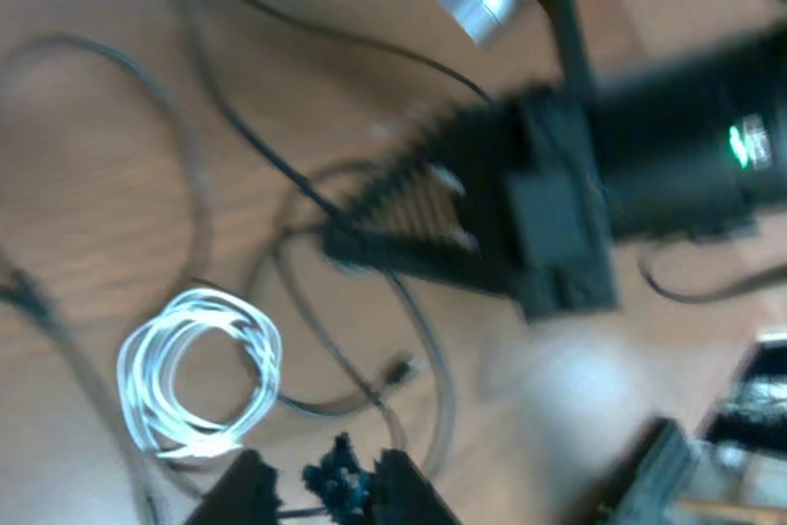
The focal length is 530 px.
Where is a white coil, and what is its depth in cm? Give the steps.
Pixel: (204, 309)
Opposite edges: (199, 288), (199, 455)
Span in pixels = 455 - 288 = 167 px
Actual span ≈ 11.5 cm
Depth = focal length * actual span / span in pixels = 530 * 11.5 / 167 = 36.5 cm
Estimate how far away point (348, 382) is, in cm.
42.2
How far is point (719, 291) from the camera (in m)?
0.743
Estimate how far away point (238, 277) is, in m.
0.393
